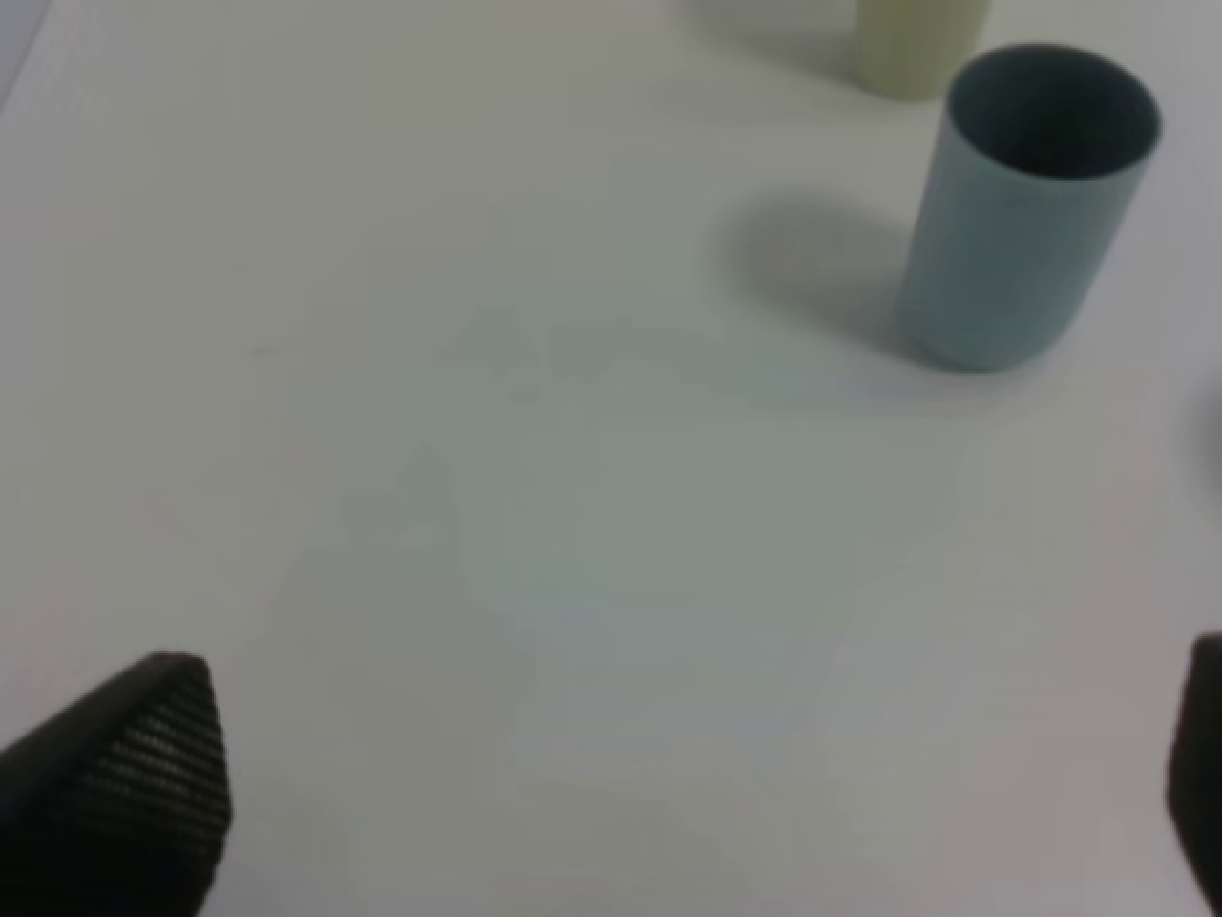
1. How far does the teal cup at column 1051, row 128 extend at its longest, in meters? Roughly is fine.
Best guess, 0.12 m.
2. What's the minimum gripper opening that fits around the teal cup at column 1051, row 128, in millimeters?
66 mm or so.
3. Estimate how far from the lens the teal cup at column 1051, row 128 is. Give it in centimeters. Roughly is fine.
43 cm from the camera.
